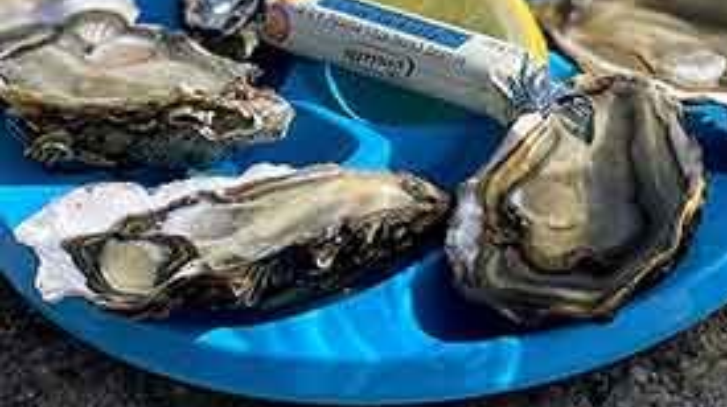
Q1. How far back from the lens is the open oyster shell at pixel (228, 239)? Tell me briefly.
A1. Somewhere near 63.3 cm.

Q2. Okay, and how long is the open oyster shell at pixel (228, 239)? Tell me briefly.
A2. 9.2 cm.

